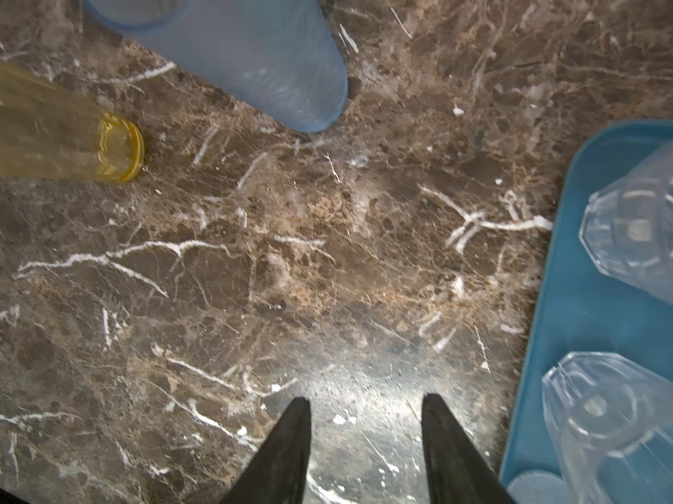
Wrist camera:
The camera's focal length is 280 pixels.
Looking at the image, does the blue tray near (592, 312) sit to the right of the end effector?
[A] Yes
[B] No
[A] Yes

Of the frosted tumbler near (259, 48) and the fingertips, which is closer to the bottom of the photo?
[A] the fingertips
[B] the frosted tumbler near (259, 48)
[A] the fingertips

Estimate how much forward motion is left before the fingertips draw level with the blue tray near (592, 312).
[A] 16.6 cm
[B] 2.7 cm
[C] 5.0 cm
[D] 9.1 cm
[D] 9.1 cm

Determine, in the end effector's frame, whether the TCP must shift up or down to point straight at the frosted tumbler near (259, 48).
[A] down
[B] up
[B] up

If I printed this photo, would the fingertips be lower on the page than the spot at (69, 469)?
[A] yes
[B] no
[B] no

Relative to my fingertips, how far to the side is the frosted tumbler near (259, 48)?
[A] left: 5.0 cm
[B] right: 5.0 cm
[A] left: 5.0 cm

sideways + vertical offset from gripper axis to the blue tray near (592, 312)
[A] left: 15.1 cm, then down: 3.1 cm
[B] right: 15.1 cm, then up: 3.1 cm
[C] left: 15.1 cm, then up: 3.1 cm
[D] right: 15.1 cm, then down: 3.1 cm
[D] right: 15.1 cm, then down: 3.1 cm

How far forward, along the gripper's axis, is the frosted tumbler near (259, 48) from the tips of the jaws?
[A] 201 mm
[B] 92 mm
[B] 92 mm

